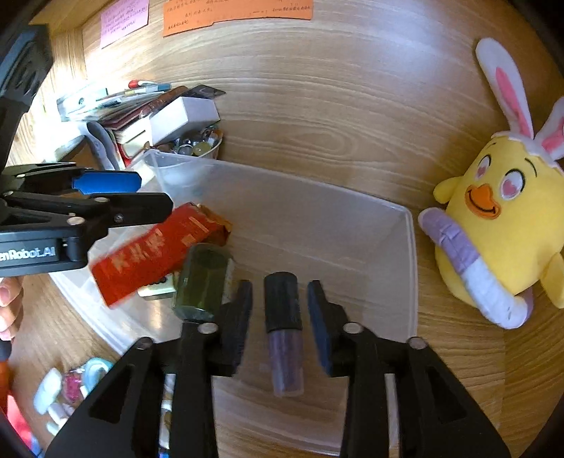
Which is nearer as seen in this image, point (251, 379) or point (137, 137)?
point (251, 379)

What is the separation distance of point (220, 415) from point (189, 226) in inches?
6.21

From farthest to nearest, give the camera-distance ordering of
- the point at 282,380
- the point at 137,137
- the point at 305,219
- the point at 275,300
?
the point at 137,137, the point at 305,219, the point at 275,300, the point at 282,380

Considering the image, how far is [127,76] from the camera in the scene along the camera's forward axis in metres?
0.234

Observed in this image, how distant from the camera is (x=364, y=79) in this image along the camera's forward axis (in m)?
0.175

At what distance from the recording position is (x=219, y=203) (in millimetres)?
211

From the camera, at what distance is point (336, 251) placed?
199mm

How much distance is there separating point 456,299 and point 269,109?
30.9cm

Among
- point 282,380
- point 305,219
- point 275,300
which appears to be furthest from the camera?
point 305,219

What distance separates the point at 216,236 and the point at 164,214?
0.246 ft

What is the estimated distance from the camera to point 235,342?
0.233ft

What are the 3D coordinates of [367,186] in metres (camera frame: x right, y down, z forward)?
(0.119, -0.063, 0.267)

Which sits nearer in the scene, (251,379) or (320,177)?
(251,379)

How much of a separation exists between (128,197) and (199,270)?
0.071 m

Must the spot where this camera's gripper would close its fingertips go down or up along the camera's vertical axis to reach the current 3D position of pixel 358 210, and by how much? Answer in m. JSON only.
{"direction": "up", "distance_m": 0.055}

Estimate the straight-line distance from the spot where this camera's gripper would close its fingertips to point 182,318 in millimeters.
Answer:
73

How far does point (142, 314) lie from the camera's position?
0.512 feet

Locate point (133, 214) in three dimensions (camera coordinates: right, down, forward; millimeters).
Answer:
(-78, -11, 99)

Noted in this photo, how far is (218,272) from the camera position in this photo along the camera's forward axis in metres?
0.147

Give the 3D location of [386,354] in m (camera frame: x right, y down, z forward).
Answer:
(0.040, 0.045, 0.065)

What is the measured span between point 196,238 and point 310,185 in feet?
0.336

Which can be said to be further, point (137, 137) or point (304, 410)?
point (137, 137)

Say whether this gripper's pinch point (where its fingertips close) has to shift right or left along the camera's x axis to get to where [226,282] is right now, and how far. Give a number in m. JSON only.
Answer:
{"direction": "left", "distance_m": 0.037}

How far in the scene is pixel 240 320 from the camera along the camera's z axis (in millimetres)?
84

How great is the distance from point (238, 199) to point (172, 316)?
12.0cm

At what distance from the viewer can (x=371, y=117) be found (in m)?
0.205

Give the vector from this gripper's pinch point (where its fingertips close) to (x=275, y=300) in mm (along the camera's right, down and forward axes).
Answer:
(-3, 9, 16)
